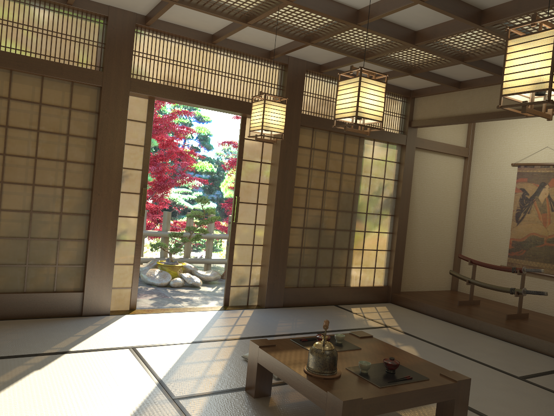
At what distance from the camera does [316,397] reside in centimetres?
259

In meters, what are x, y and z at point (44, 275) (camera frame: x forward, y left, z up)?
(4.54, 2.20, -0.64)

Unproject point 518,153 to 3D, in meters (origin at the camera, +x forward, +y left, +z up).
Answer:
(6.82, -3.43, 0.77)

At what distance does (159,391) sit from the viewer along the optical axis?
10.2 feet

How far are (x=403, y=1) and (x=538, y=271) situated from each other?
3660mm

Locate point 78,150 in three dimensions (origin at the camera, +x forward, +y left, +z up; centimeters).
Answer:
(461, 191, 55)

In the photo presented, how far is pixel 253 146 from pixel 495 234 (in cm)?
389

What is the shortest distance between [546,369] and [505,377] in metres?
0.61

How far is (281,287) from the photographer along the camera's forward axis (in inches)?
229

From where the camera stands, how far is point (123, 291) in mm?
5039

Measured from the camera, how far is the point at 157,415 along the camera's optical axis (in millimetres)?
2791

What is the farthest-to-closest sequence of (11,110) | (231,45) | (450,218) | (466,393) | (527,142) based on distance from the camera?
(450,218)
(527,142)
(231,45)
(11,110)
(466,393)

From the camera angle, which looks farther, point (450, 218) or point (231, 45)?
point (450, 218)

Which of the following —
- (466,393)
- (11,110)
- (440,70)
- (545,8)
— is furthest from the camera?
(440,70)

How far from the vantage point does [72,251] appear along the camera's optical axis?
4.65m

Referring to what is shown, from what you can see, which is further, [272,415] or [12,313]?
[12,313]

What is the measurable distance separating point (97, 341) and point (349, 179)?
3.72 m

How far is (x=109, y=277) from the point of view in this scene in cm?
475

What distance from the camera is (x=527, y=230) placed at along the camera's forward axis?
21.7ft

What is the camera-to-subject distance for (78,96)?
4576 millimetres

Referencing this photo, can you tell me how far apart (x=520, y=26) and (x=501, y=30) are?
7.88 feet

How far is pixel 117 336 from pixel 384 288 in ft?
12.8

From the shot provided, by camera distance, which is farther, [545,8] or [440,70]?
[440,70]
